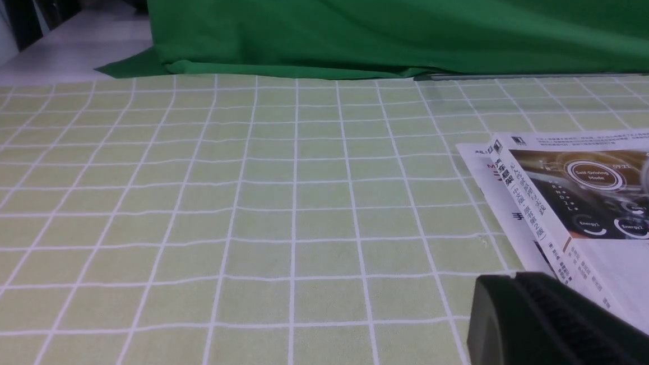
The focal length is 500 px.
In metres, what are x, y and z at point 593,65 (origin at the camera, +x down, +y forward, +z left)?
(-0.150, 0.653, -0.343)

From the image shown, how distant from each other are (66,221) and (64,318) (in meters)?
0.115

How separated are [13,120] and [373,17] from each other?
44.1cm

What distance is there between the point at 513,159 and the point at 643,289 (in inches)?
6.42

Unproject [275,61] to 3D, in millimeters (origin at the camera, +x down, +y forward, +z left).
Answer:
(-163, 684, 66)

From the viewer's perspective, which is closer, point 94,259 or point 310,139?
point 94,259

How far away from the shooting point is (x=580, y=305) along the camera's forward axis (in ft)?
0.328

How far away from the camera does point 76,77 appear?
680mm

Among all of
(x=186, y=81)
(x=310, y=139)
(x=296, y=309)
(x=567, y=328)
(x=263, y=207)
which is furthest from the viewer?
(x=186, y=81)

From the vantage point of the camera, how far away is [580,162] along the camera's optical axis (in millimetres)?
440

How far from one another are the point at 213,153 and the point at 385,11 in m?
0.286

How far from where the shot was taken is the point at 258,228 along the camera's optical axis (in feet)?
1.353

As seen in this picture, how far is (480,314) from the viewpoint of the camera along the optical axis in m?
0.112

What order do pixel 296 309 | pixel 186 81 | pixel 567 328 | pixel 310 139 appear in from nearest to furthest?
pixel 567 328, pixel 296 309, pixel 310 139, pixel 186 81

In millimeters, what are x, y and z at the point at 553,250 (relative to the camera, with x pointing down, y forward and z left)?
(49, 364, -164)

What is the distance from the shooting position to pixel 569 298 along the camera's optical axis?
10.2 centimetres

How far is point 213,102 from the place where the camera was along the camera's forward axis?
1.996 ft

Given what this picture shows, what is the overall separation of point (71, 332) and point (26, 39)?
28.21 inches

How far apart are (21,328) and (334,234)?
225 millimetres

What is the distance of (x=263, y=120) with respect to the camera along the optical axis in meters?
0.573

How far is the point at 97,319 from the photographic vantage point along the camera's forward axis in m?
0.330

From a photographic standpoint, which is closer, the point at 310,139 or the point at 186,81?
the point at 310,139

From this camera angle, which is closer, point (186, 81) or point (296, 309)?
point (296, 309)
